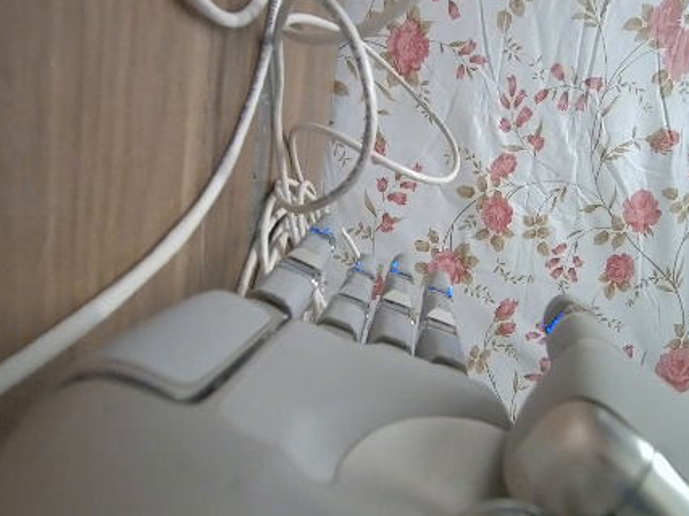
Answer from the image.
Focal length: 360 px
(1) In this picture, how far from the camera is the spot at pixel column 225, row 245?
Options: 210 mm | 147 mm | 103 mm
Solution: 210 mm
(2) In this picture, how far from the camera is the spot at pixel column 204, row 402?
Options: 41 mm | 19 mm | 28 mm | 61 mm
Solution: 61 mm
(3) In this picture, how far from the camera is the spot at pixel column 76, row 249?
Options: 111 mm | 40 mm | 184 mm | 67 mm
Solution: 111 mm
